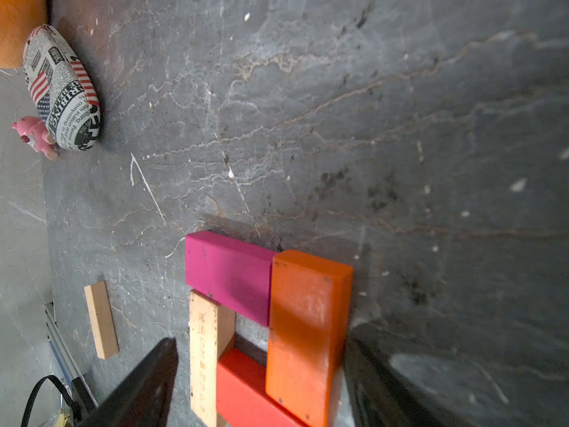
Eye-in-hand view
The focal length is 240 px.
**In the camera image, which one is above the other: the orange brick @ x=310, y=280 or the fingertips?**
The orange brick @ x=310, y=280

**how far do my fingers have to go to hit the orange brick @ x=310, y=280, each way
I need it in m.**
Right by 0.016 m; up by 0.028 m; forward by 0.006 m

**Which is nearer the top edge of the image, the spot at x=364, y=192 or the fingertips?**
The spot at x=364, y=192

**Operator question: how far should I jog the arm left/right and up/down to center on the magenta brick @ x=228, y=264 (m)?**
Left by 0.018 m; up by 0.017 m

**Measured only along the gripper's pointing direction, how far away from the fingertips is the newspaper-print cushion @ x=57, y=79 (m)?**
0.180 m

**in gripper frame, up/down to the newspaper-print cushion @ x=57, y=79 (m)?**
Up by 0.094 m

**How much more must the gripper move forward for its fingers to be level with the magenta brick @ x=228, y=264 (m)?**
0.030 m

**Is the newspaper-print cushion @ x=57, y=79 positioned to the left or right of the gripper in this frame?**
Left

